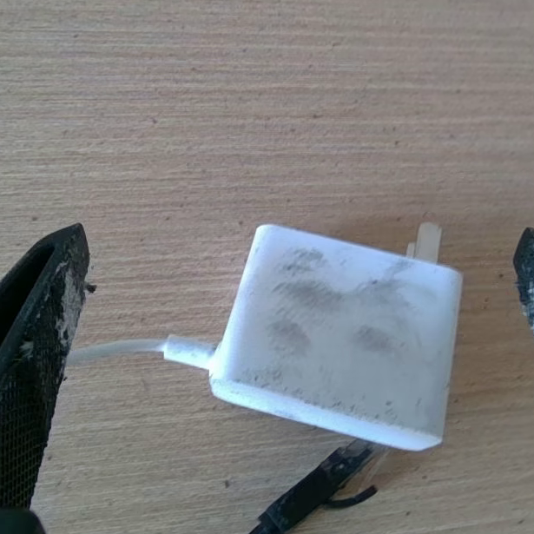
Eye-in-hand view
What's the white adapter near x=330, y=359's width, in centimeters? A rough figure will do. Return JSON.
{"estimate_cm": 6}
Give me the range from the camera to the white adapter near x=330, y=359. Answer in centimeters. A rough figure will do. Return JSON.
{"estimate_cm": 14}
